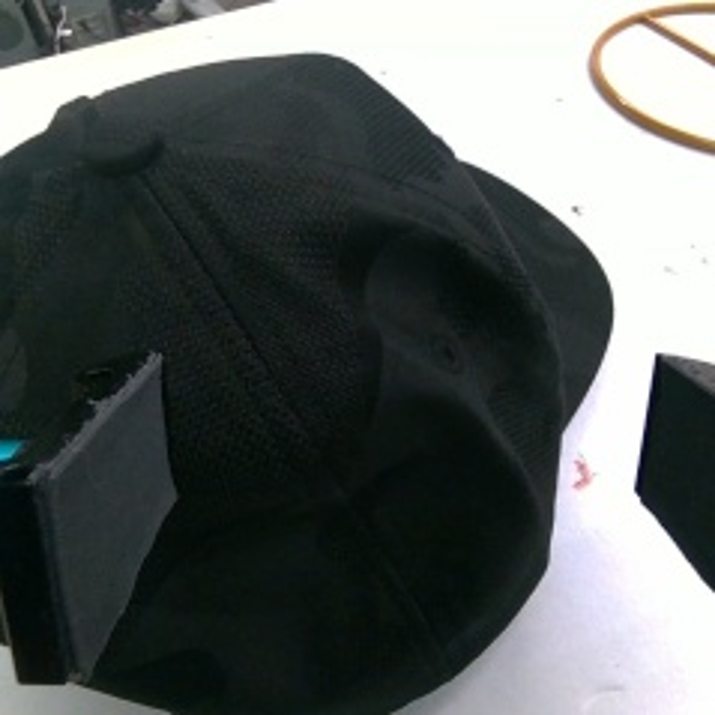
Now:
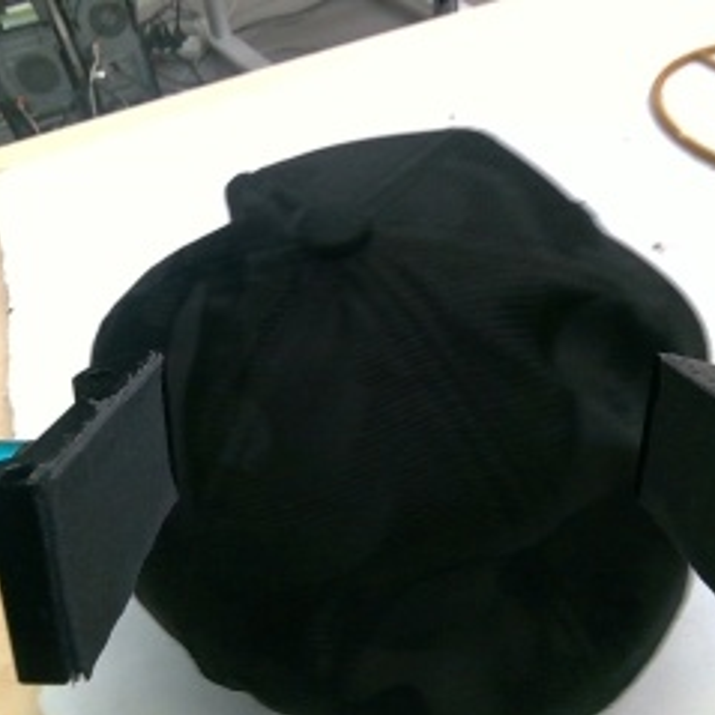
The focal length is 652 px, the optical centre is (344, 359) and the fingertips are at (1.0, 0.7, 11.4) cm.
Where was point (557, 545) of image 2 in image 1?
[372, 504]
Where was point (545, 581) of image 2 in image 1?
[362, 543]
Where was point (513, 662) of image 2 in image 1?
[329, 630]
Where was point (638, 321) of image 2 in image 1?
[470, 261]
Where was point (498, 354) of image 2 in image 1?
[289, 286]
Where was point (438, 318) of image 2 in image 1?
[219, 242]
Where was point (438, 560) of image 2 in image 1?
[221, 514]
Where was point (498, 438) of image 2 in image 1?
[283, 379]
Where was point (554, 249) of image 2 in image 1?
[373, 176]
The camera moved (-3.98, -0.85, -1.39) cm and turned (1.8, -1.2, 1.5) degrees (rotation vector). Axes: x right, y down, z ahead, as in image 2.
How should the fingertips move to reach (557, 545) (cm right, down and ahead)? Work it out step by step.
Match in image 1: (372, 504)
Lens distortion: small
Corrected for the turn = (372, 504) rotated by (-1.8, 1.2, -1.5) degrees = (390, 525)
Shift in x = 390 - 557 = -167 px
Pixels from centre = 390 - 344 = 46 px
Depth = (focal length * move right - pixels from centre * move ahead) / shift = (652 * (-3.98) - 46 * (-1.39)) / (-167) = (-2594.96 - (-63.94)) / (-167) = -2531.02 / (-167) = 15.2 cm
Right of the camera = (x - centre x) * depth / focal length = (557 - 344) * 15.2 / 652 = 5.0 cm
Down from the camera = (y - centre y) * depth / focal length = (545 - 359) * 15.2 / 652 = 4.3 cm
Offset = (right, down, depth) - fingertips = (5.0, 4.3, 15.2) - (1.0, 0.7, 11.4) = (4.0, 3.6, 3.8) cm
Is that point where the fingertips would close? no
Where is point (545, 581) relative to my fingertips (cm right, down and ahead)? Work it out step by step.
Match in image 1: (362, 543)
Lens distortion: small
Corrected for the turn = (362, 543) rotated by (-1.8, 1.2, -1.5) degrees = (381, 565)
Shift in x = 381 - 545 = -164 px
Pixels from centre = 381 - 344 = 37 px
Depth = (focal length * move right - pixels from centre * move ahead) / shift = (652 * (-3.98) - 37 * (-1.39)) / (-164) = (-2594.96 - (-51.43)) / (-164) = -2543.53 / (-164) = 15.5 cm
Right of the camera = (x - centre x) * depth / focal length = (545 - 344) * 15.5 / 652 = 4.8 cm
Down from the camera = (y - centre y) * depth / focal length = (581 - 359) * 15.5 / 652 = 5.3 cm
Offset = (right, down, depth) - fingertips = (4.8, 5.3, 15.5) - (1.0, 0.7, 11.4) = (3.8, 4.6, 4.1) cm
Is that point where the fingertips would close? no
